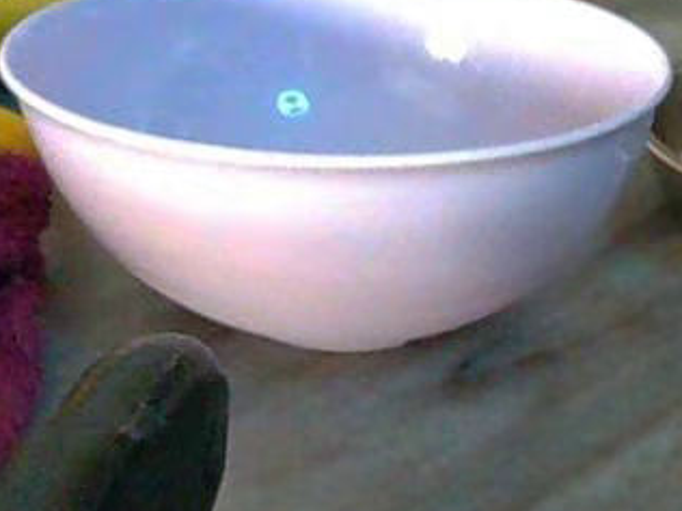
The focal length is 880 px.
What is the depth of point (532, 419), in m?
0.175
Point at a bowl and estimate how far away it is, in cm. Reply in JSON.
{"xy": [430, 87], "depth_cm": 24.7}
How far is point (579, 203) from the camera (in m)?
0.174
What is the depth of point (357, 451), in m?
0.163
